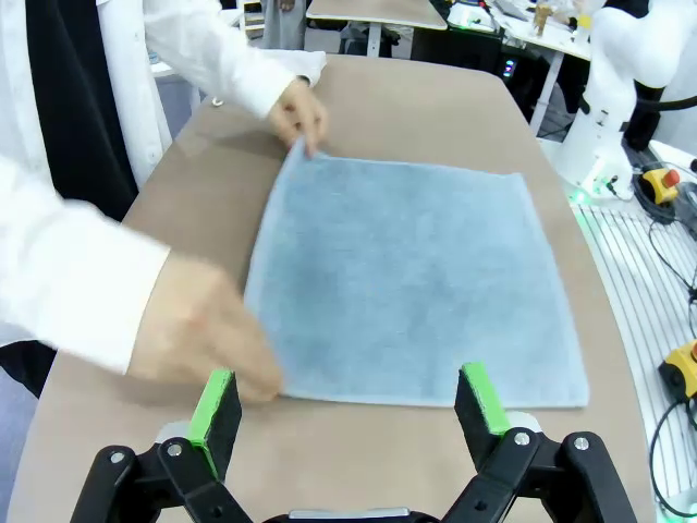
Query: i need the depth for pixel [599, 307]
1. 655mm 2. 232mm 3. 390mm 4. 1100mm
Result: 3.
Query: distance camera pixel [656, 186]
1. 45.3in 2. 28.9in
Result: 2.
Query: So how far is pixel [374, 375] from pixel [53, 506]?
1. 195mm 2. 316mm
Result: 2.
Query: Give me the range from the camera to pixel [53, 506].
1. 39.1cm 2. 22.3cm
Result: 2.
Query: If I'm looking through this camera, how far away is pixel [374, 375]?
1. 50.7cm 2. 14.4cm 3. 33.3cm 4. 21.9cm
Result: 3.
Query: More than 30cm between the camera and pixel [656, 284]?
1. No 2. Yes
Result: 2.
